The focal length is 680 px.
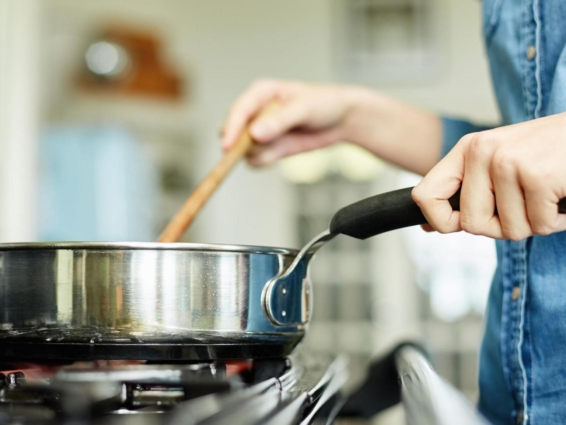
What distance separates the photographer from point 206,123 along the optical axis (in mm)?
3872

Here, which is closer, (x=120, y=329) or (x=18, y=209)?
(x=120, y=329)

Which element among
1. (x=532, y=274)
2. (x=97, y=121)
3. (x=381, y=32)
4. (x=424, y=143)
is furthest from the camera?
(x=381, y=32)

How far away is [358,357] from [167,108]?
5.52 feet

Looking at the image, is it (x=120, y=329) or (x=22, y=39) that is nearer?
(x=120, y=329)

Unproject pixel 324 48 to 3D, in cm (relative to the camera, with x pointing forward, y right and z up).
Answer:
(383, 23, 92)

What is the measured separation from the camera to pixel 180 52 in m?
3.84

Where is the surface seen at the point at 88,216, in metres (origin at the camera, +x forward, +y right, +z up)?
(2.78, -0.79, -0.02)

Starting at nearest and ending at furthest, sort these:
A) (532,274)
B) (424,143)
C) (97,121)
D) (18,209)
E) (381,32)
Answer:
(532,274), (424,143), (18,209), (97,121), (381,32)

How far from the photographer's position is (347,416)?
673mm

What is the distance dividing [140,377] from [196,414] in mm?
214

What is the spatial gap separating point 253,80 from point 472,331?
1869 mm

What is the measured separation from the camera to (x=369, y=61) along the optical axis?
3776mm

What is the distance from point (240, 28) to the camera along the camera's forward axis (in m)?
3.91

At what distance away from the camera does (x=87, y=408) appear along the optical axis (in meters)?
0.40

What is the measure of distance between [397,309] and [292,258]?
332 cm

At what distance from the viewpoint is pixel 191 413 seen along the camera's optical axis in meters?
0.34

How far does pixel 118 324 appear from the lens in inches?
18.2

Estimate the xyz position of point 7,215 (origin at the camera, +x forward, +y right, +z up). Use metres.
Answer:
(1.88, -0.76, -0.01)

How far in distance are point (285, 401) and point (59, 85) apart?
303 cm

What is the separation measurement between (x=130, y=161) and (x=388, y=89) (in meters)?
1.56

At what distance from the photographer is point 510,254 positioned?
0.61 meters

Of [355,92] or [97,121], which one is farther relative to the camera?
[97,121]
